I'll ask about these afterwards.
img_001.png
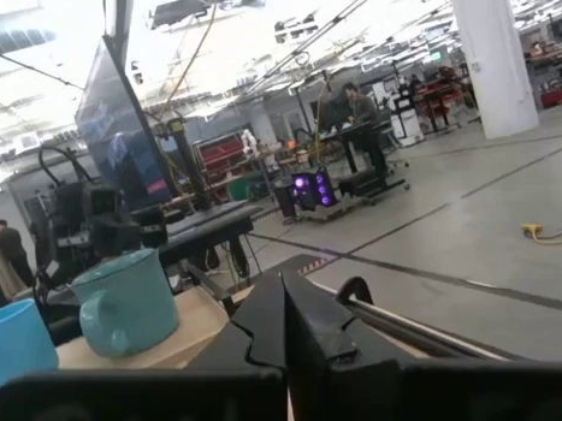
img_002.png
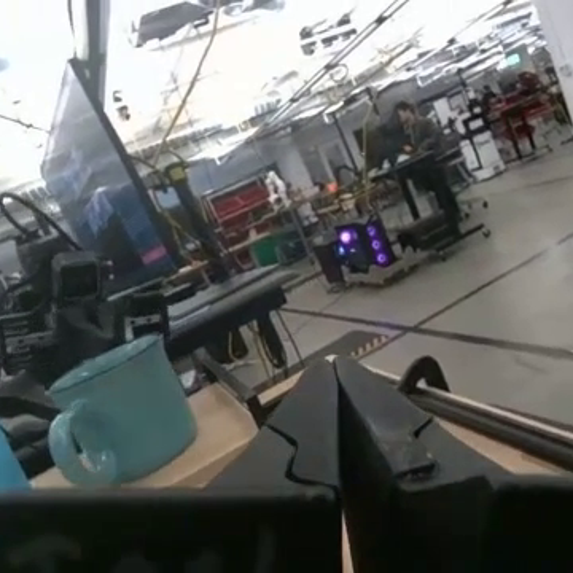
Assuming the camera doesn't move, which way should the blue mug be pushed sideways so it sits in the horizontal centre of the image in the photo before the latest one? right
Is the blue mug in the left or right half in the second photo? left
